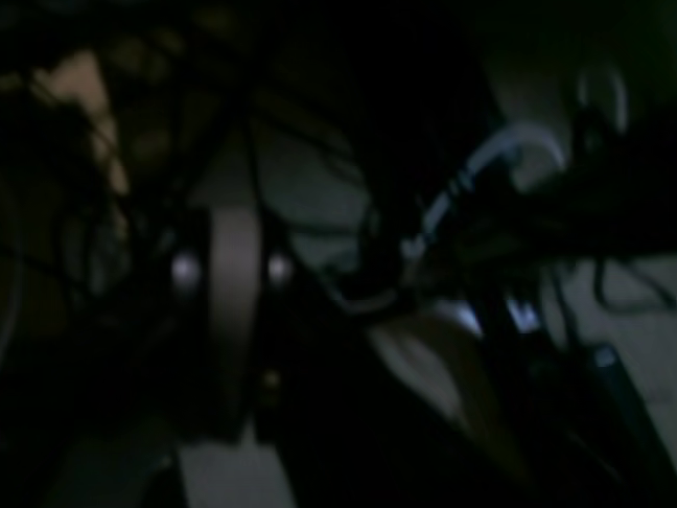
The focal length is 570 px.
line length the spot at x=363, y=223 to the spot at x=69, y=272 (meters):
0.402
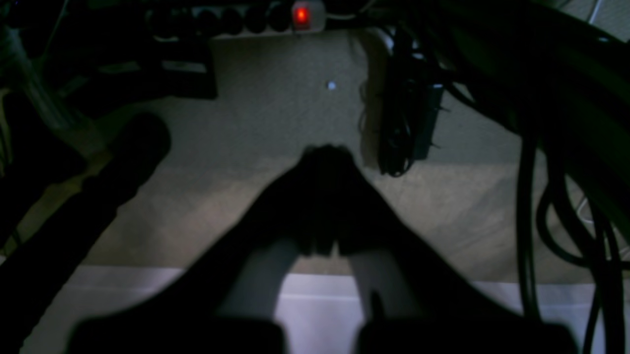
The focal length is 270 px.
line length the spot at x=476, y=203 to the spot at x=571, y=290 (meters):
0.813
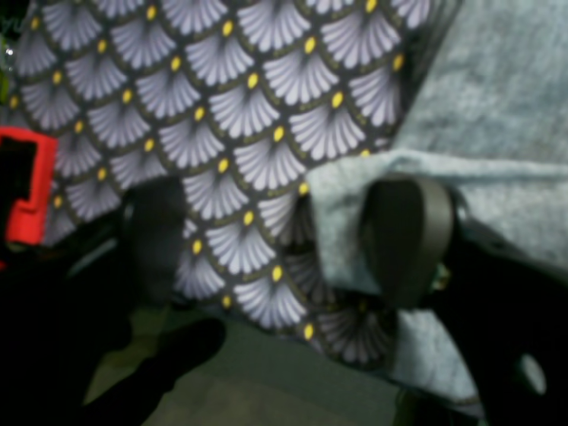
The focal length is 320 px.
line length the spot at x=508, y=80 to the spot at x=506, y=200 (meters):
0.048
